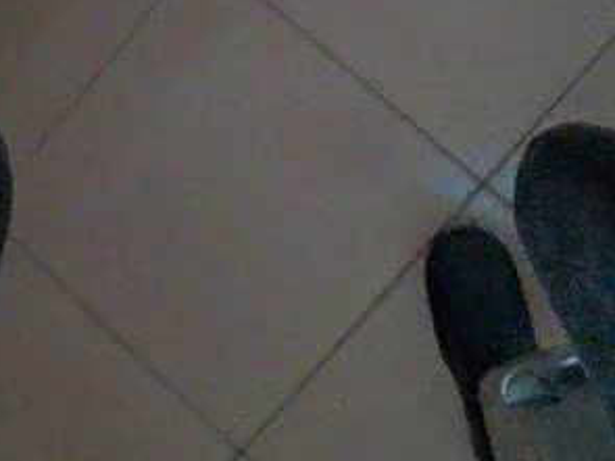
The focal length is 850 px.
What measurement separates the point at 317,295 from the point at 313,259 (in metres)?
0.030

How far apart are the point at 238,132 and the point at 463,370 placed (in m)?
0.262

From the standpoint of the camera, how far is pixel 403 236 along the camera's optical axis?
2.322 ft

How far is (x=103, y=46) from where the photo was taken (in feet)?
2.358

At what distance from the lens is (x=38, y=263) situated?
0.752 metres

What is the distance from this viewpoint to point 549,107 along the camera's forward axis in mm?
693

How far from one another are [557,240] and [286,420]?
66.1 cm

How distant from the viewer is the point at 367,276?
716 mm

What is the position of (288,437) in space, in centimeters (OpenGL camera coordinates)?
(-1.7, -17.2, -74.2)

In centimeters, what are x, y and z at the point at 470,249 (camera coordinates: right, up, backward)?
(12.7, -1.3, -69.4)

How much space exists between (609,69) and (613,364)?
646mm

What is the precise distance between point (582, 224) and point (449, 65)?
0.619m

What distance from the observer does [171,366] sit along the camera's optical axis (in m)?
0.750

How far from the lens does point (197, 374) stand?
0.748m

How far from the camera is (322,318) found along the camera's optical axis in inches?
28.54

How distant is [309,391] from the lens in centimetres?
73.6

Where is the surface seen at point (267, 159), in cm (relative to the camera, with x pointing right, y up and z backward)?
(-3.4, 6.0, -71.3)

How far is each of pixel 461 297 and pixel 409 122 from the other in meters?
0.144
